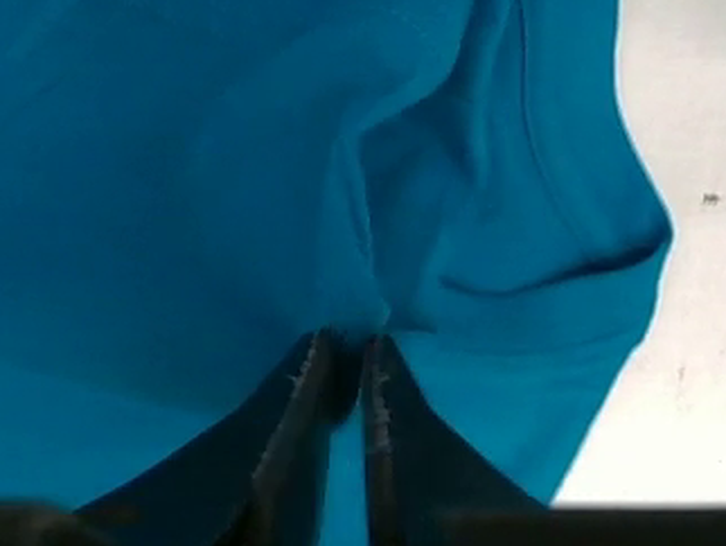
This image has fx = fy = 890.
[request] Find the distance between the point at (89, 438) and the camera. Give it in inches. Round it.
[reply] 8 inches
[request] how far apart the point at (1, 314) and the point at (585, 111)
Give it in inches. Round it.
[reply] 5 inches
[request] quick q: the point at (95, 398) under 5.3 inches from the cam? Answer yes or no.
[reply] no
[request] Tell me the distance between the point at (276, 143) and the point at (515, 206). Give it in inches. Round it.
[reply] 2 inches
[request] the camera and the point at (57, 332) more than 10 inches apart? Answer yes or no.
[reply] no
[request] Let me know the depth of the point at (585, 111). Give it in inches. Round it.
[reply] 8 inches
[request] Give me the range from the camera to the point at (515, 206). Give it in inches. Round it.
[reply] 8 inches
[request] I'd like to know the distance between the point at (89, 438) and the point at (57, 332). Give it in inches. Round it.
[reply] 1 inch
